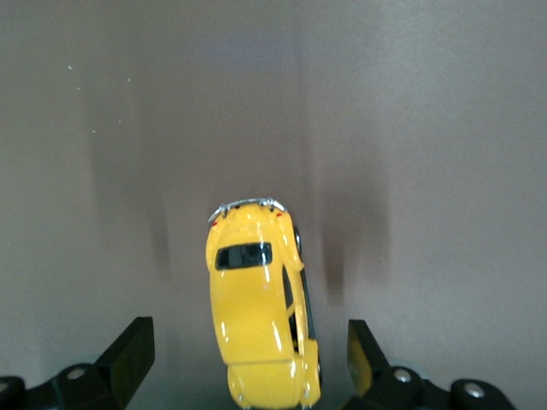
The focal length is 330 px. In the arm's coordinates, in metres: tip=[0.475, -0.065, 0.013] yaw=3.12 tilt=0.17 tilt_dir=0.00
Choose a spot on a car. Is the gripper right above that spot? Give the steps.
Car: pixel (256, 316)
Where the gripper would land: (253, 326)
Error right in the picture ≈ 0.005 m
Error up in the picture ≈ 0.014 m
Picture right, in the arm's axes = (cos(yaw), sin(yaw)) = (cos(3.12), sin(3.12)) = (-1.000, 0.022)
Picture up, in the arm's axes = (-sin(yaw), cos(yaw)) = (-0.022, -1.000)
Move = error right · picture right + error up · picture up = 0.005 · (-1.000, 0.022) + 0.014 · (-0.022, -1.000) = (-0.005, -0.014) m
Goal = tip + move = (0.475, -0.065) + (-0.005, -0.014) = (0.470, -0.079) m
Distance to move = √((-0.005)² + (-0.014)²) = 0.015 m
Lined up (within 0.02 m)? 0.015 < 0.02, so yes
